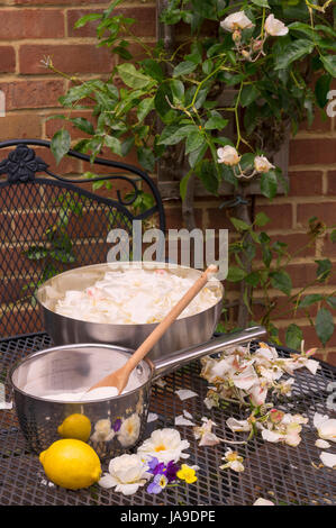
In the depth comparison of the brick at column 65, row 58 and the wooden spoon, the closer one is the wooden spoon.
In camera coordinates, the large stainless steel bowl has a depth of one hundred forty-six centimetres.
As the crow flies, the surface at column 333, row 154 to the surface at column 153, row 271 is ninety-two centimetres.
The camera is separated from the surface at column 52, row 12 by two hundred twenty-two centimetres.
